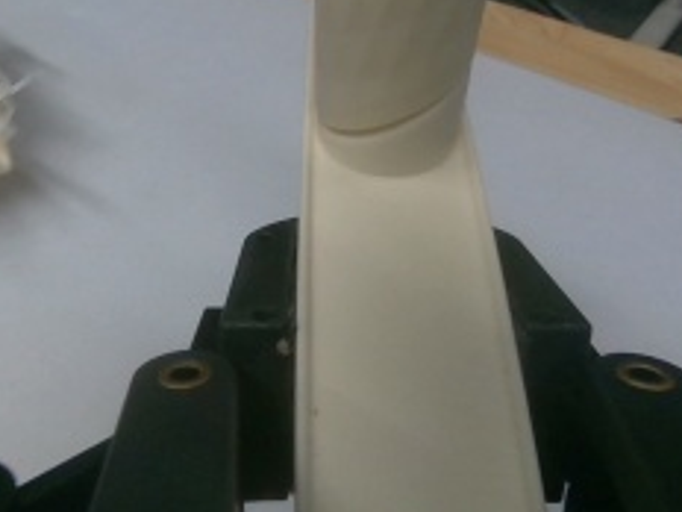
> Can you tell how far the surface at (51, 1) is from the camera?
0.447 m
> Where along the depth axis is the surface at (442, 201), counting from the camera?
0.094 m
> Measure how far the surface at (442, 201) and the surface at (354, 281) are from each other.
0.020 m
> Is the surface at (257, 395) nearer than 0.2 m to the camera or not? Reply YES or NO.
YES
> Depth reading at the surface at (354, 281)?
0.085 m
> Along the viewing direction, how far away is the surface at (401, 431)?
0.072 m
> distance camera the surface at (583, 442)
0.073 m
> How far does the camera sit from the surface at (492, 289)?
0.084 m
